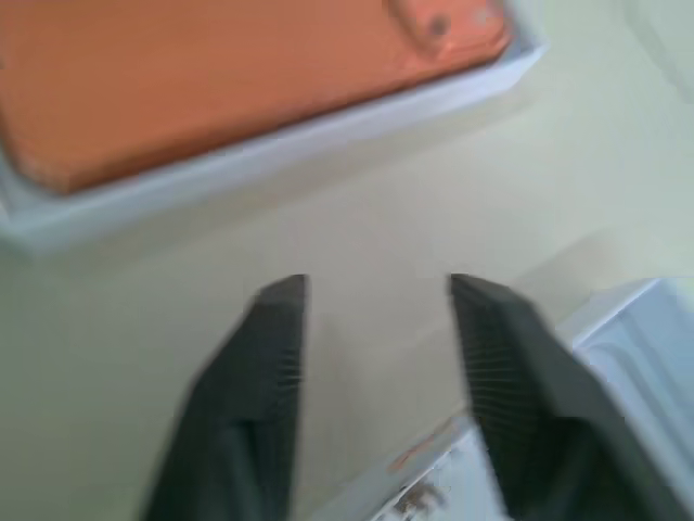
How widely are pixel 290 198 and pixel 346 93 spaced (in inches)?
1.40

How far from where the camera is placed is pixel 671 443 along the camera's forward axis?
0.142m

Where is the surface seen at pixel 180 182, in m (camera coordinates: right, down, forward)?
(-0.043, -0.021, 0.114)

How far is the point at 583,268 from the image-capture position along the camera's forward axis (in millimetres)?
160

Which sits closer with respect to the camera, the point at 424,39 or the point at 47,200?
the point at 47,200

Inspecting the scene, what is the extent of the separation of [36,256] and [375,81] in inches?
4.24

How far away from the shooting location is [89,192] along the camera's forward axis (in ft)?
0.342

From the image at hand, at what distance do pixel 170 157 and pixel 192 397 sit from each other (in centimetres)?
7.0

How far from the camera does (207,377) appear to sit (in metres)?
0.066

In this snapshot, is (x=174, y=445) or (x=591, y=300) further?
(x=591, y=300)

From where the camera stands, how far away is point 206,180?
0.118m

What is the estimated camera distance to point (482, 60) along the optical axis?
6.01 inches

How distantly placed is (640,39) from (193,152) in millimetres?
243

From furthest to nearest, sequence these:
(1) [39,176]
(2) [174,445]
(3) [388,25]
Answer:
(3) [388,25] → (1) [39,176] → (2) [174,445]

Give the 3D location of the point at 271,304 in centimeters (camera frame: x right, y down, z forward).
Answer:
(-1.3, 0.8, 7.8)

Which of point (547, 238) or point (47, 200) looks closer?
point (47, 200)

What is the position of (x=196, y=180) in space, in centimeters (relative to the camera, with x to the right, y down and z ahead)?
(-3.9, -2.2, 11.6)

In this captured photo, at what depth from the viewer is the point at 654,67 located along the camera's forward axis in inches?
8.62

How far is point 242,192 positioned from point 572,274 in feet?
0.398

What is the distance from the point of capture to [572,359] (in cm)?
6.7

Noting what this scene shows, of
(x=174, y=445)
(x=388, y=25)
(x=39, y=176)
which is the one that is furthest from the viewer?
(x=388, y=25)

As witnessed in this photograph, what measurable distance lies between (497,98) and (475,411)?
138 millimetres

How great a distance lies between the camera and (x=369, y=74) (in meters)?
0.132
